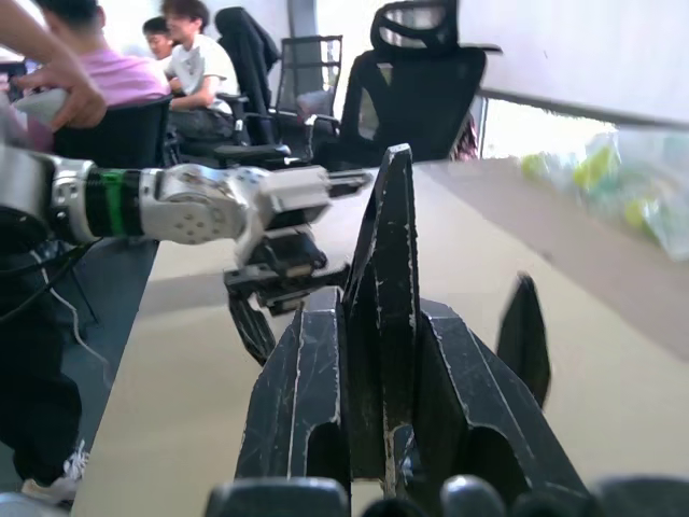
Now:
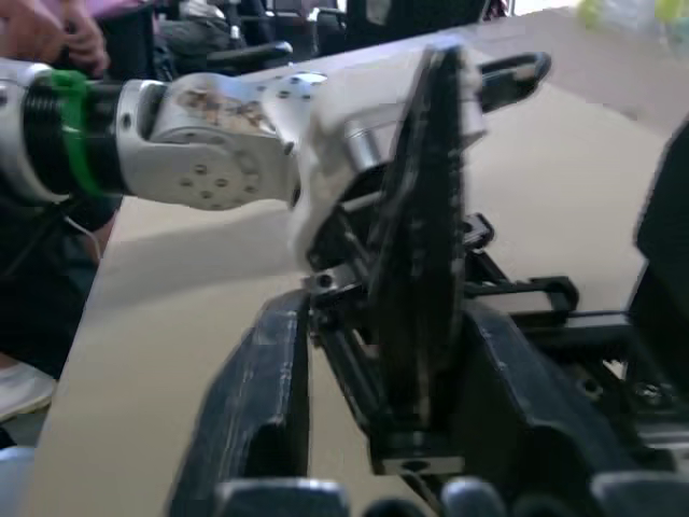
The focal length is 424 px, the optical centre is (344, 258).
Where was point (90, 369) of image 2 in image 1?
[131, 416]
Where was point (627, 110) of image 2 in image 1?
[545, 253]
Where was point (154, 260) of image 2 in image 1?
[179, 334]
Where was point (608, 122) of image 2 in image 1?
[531, 261]
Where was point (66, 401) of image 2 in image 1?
[112, 438]
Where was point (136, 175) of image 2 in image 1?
moved
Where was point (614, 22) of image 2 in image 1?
[546, 179]
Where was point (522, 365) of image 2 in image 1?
on the gripper
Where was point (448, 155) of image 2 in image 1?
moved
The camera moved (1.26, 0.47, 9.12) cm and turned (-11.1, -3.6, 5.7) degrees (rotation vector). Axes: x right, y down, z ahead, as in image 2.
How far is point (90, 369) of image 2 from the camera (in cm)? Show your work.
In image 1: (131, 416)
Lens distortion: small
Corrected for the turn = (131, 416) rotated by (11.1, 3.6, -5.7) degrees = (185, 342)
Disparity in x = 185 − 90 = 95 px
Pixels from centre = 185 − 344 = -159 px
Depth = (focal length × move right − pixels from centre × move ahead) / disparity = (424 × 1.26 − (-159) × 9.12) / 95 = (534.24 − (-1450.08)) / 95 = 1984.32 / 95 = 20.9 cm
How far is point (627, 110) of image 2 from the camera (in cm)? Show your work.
In image 1: (545, 253)
Lens distortion: small
Corrected for the turn = (545, 253) rotated by (11.1, 3.6, -5.7) degrees = (579, 145)
Disparity in x = 579 − 627 = -48 px
Pixels from centre = 579 − 344 = 235 px
Depth = (focal length × move right − pixels from centre × move ahead) / disparity = (424 × 1.26 − 235 × 9.12) / (-48) = (534.24 − 2143.2) / (-48) = -1608.96 / (-48) = 33.5 cm
